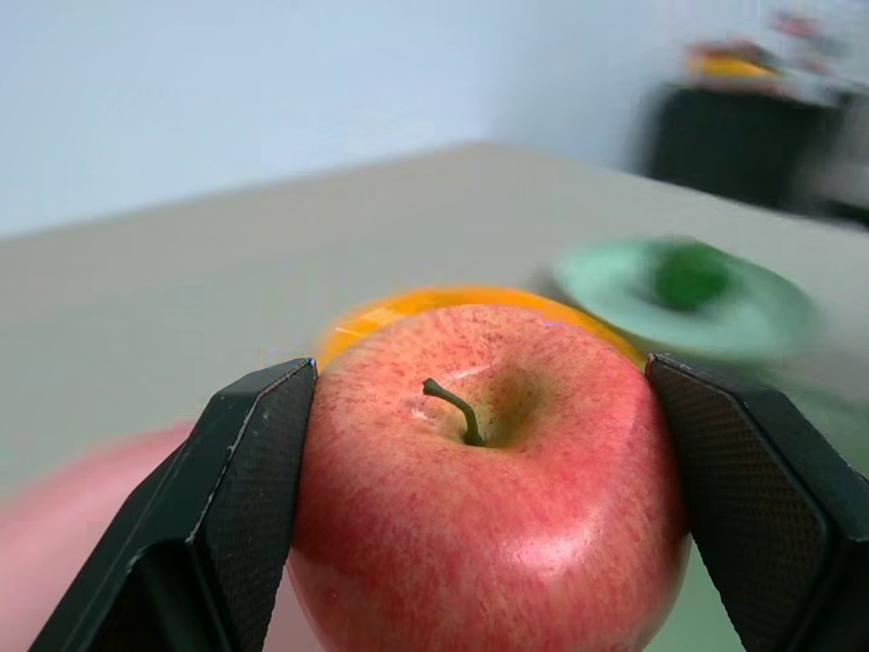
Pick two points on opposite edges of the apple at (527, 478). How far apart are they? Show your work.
Real size ~ 5.9 cm
Edges: (300, 478), (678, 478)
Size in pixels = 678 - 300 = 378 px
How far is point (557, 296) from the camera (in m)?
0.449
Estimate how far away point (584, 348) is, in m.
0.102
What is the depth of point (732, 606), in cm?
7.2
